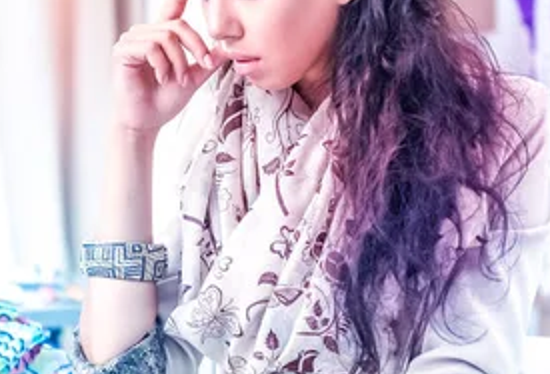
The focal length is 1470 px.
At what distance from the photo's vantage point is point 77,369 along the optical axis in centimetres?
142

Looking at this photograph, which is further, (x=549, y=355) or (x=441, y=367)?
(x=549, y=355)

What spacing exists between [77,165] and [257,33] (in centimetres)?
198

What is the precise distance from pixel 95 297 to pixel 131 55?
0.77 feet

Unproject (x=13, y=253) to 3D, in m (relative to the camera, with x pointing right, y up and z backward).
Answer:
(-0.55, -0.14, -3.07)

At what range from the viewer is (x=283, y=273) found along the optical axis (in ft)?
4.40

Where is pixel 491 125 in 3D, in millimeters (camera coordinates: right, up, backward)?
(198, 57, -1355)

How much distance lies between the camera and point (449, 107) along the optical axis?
1.35 meters

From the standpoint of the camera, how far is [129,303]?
1.41m

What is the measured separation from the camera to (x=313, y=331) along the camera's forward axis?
51.8 inches

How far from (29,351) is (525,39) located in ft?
6.86

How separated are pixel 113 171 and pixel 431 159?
312 mm

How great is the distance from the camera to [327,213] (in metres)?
1.35

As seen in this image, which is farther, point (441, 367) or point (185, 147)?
point (185, 147)

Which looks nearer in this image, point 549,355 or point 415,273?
point 415,273

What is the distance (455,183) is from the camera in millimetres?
1314

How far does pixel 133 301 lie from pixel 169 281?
0.19 ft

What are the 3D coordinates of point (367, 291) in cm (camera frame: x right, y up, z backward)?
(8, -9, -130)

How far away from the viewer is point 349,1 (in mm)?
1386

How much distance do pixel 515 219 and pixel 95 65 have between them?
203cm

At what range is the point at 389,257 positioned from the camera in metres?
1.29
